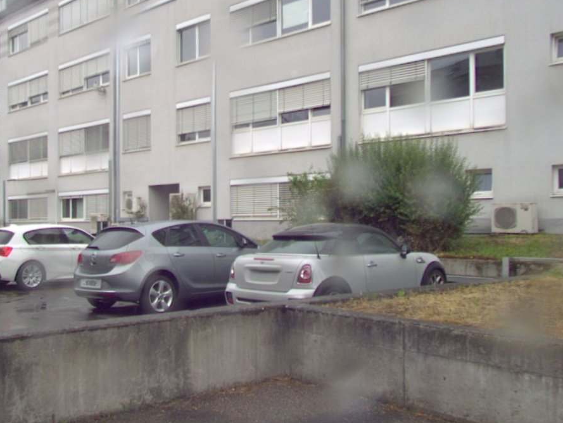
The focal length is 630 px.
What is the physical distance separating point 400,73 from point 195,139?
32.3 ft

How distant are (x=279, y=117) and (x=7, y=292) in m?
11.3

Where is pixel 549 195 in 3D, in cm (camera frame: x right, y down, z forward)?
(627, -37, 1628)

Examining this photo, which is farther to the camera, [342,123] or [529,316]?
[342,123]

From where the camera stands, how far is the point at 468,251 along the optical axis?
13.1m

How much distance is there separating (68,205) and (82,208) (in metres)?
1.94

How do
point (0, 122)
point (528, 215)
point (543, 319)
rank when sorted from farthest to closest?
point (0, 122)
point (528, 215)
point (543, 319)

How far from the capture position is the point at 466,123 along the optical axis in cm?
1765

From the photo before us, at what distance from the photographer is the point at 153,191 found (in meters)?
25.7

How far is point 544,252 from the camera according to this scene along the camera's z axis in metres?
11.8

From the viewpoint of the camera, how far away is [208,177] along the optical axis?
76.4ft

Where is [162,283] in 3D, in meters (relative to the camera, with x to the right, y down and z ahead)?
(-1.85, 1.07, 9.64)

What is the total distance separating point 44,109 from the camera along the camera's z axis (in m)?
30.7

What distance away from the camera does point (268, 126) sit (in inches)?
1048

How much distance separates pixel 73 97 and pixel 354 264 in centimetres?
2395

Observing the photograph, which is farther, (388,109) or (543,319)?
(388,109)

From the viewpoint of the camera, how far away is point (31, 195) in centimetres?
3128

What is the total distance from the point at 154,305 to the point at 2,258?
5330 mm

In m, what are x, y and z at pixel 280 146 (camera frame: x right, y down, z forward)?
(-0.07, -2.11, 21.40)

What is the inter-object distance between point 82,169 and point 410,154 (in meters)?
19.5

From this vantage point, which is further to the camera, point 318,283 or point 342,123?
point 342,123

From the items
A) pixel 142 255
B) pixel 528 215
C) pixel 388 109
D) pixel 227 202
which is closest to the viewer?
pixel 142 255

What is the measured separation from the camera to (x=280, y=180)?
69.8 ft
